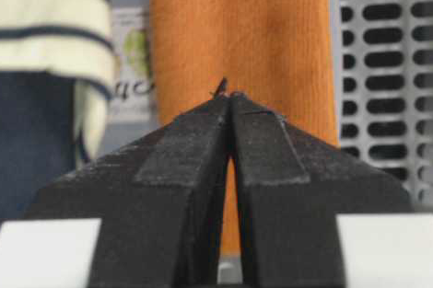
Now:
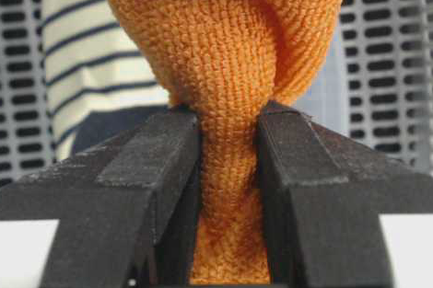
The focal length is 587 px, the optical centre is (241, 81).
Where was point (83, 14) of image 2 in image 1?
out of view
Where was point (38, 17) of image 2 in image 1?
out of view
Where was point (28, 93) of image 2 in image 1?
out of view
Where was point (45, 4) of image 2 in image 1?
out of view
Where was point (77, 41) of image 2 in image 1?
out of view
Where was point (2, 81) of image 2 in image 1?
out of view
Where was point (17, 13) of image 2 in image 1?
out of view
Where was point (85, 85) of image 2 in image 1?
out of view
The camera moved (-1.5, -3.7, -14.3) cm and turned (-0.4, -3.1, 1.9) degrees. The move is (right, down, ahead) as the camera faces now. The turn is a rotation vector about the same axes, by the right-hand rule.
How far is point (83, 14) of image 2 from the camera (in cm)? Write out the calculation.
Same point in image 1: out of view, so can't triangulate
Depth ~ 38.6 cm
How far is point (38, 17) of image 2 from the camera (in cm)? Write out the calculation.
Same point in image 1: out of view, so can't triangulate
Depth ~ 47.2 cm
